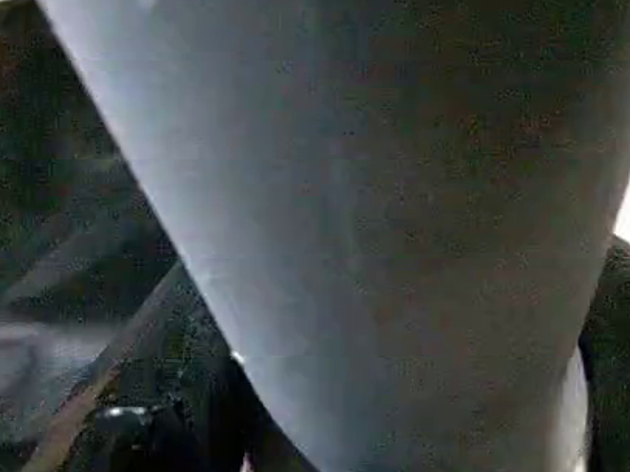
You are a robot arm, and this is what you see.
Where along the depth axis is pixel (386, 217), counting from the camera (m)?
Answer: 0.046
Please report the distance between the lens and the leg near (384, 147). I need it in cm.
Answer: 4.2
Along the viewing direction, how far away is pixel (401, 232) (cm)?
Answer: 4.7
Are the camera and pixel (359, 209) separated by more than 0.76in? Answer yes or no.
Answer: yes
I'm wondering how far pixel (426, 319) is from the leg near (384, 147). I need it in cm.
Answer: 1.9
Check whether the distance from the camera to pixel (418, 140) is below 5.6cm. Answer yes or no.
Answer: yes
